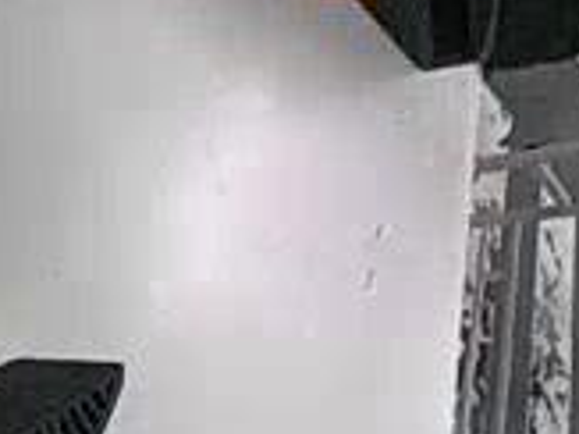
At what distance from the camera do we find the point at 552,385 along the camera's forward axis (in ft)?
9.101

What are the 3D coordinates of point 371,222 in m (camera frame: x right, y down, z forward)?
(0.059, 0.003, 0.545)

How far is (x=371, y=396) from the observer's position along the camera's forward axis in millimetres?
523

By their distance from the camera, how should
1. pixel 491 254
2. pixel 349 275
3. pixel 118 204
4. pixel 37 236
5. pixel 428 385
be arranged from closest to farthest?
pixel 37 236
pixel 118 204
pixel 349 275
pixel 428 385
pixel 491 254

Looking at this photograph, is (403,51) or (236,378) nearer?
(236,378)

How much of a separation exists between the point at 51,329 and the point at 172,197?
90 mm

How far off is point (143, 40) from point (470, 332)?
6.680 feet

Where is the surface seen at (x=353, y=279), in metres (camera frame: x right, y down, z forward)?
(0.044, 0.041, 0.522)

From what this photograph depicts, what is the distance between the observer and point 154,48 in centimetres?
40.3

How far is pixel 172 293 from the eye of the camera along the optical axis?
0.397 meters

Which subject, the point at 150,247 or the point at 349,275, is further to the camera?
the point at 349,275

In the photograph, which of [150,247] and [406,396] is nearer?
[150,247]

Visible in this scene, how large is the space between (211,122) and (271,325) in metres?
0.120

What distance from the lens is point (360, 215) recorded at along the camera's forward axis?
1.757ft

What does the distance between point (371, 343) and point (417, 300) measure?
7.1 cm

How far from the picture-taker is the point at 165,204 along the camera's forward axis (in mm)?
399

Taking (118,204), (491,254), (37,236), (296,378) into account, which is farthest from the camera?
(491,254)

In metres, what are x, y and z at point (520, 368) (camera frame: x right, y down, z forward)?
(0.775, 0.507, 2.563)

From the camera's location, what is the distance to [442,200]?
63.3cm

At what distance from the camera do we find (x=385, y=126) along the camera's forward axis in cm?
57.4

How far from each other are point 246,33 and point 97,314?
190 mm

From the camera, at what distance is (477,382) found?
7.591 ft

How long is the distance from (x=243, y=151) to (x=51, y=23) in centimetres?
13.1
